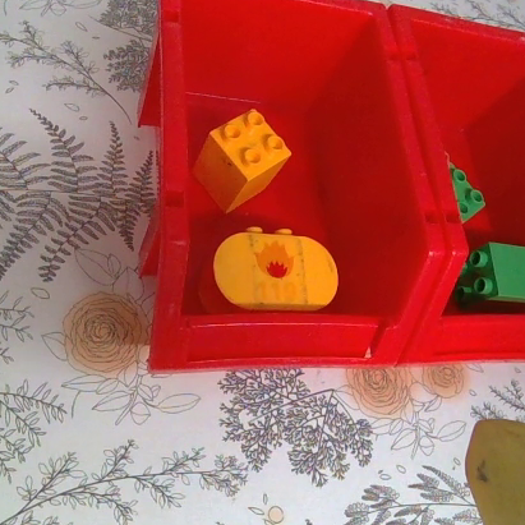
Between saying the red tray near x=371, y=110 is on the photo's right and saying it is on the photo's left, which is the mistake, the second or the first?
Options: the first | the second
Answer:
the second
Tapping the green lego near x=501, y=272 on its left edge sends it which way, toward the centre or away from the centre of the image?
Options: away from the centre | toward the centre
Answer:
away from the centre
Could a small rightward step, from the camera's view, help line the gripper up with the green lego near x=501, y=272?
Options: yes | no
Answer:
yes
